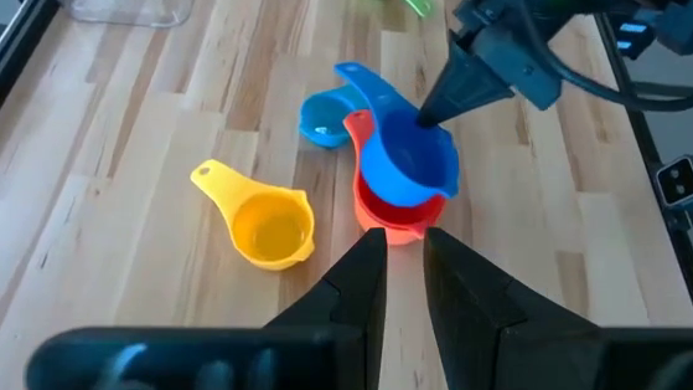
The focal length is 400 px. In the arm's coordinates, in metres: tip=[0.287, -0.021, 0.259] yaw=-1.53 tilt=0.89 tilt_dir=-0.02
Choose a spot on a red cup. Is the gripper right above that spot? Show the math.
Red cup: pixel (394, 214)
Spot straight below the gripper: (360, 364)
Gap right in the image ≈ 0.026 m
Gap up in the image ≈ 0.115 m
Image right, in the arm's axes = (cos(yaw), sin(yaw)) = (cos(-1.53), sin(-1.53)) = (0.041, -0.999)
Image up, in the arm's axes = (-sin(yaw), cos(yaw)) = (0.999, 0.041)
Move = gap right · image right + gap up · image up = 0.026 · (0.041, -0.999) + 0.115 · (0.999, 0.041) = (0.116, -0.021) m
Target = tip + move = (0.287, -0.021) + (0.116, -0.021) = (0.403, -0.042) m
Length of the move = √(0.116² + (-0.021)²) = 0.118 m
Lined up (within 0.02 m)? 0.118 ≥ 0.02, so no
